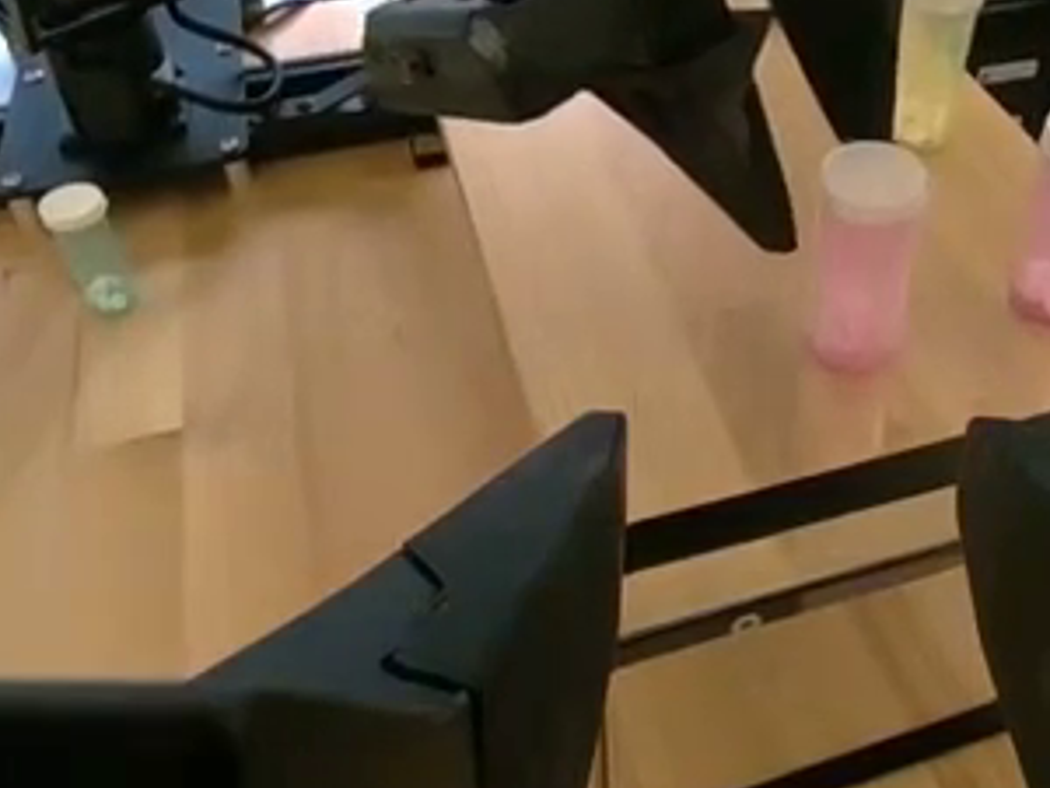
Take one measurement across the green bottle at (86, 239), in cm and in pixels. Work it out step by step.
True span: about 6.8 cm
Endpoints: (60, 185), (124, 314)
Span in pixels = sqrt((124 - 60)^2 + (314 - 185)^2) = 144 px
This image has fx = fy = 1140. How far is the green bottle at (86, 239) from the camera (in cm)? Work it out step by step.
Depth = focal length * true span / span in pixels = 1140 * 6.8 / 144 = 53.8 cm
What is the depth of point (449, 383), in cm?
50.9
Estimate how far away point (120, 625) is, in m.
0.415
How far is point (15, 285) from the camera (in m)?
0.555
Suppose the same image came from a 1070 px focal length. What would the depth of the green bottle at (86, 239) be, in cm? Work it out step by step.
Depth = focal length * true span / span in pixels = 1070 * 6.8 / 144 = 50.5 cm
